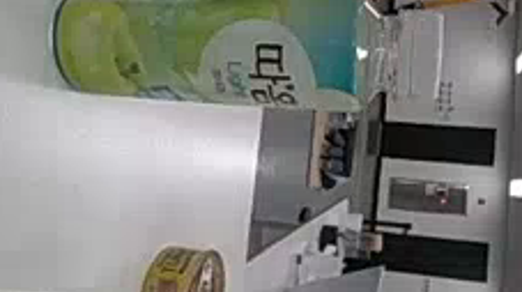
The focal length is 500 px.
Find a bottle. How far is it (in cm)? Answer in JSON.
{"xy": [203, 47], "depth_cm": 21.9}
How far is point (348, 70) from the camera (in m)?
0.214
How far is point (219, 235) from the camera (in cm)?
46.3
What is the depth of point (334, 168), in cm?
502.1
